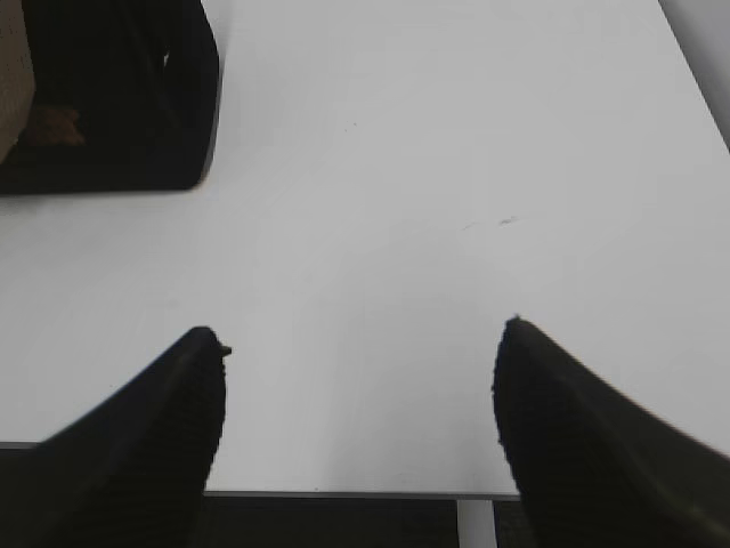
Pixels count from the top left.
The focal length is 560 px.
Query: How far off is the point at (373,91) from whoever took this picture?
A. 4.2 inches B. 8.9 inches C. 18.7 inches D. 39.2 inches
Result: C
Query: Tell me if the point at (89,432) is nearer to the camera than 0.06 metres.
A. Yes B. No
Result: B
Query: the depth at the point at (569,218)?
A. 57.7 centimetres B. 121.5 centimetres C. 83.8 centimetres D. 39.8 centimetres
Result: D
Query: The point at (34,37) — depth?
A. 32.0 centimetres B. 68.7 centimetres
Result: A
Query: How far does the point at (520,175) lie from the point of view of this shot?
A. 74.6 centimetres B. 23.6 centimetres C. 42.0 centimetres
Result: C
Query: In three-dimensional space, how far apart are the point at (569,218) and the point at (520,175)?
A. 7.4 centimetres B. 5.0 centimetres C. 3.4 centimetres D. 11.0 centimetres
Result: B
